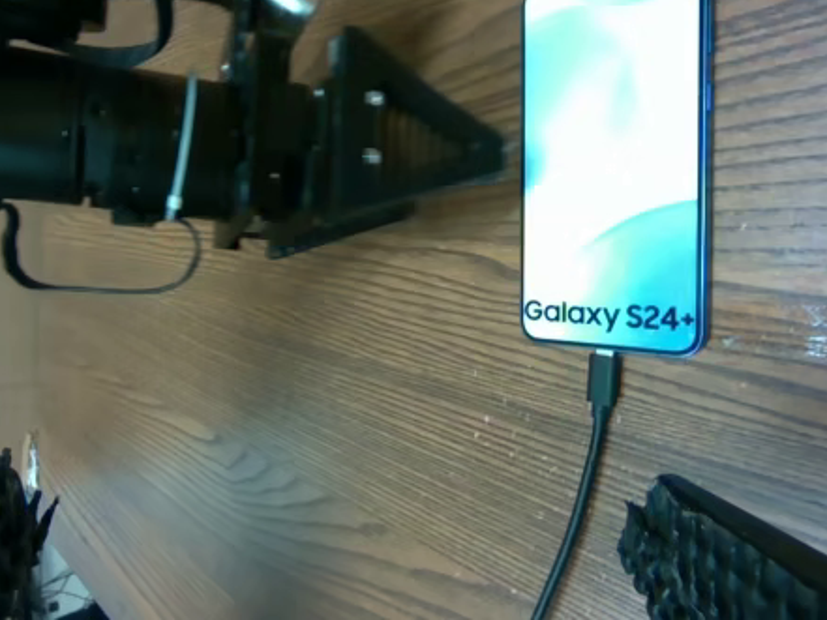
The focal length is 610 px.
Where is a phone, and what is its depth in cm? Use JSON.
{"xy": [619, 17], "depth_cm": 23.7}
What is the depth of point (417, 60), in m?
0.325
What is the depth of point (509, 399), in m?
0.286
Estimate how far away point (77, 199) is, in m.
0.228
